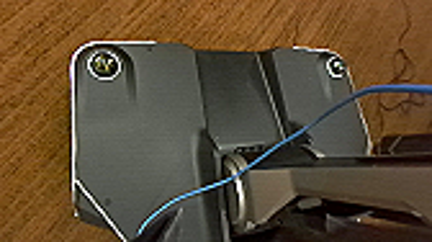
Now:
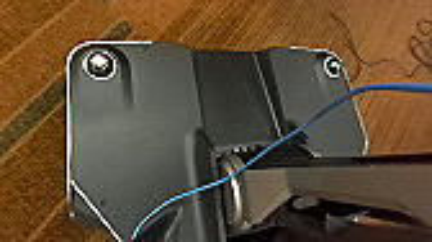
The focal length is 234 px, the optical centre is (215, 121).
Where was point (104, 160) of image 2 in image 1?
[108, 161]
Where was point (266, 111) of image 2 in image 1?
[268, 110]
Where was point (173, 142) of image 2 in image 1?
[177, 143]
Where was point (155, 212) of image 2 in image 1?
[159, 212]
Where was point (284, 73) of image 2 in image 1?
[287, 73]
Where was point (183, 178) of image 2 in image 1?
[187, 178]
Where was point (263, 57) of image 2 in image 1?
[266, 57]
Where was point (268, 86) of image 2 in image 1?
[271, 85]
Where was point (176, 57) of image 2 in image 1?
[179, 58]
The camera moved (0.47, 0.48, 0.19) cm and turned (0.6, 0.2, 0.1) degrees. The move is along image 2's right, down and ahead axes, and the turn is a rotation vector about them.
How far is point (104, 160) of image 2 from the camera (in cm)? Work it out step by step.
Match in image 1: (108, 161)
Lens distortion: small
Without the rotation = (108, 161) rotated by (-0.6, -0.2, -0.1) degrees = (107, 164)
Shift in y = 164 - 160 = 4 px, too small to triangulate
Depth by eye ~ 37.1 cm
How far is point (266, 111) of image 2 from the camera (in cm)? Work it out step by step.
Match in image 1: (268, 110)
Lens distortion: small
Without the rotation = (268, 110) rotated by (-0.6, -0.2, -0.1) degrees = (267, 112)
Shift in x = 267 - 266 = 1 px, too small to triangulate
Depth by eye ~ 52.9 cm
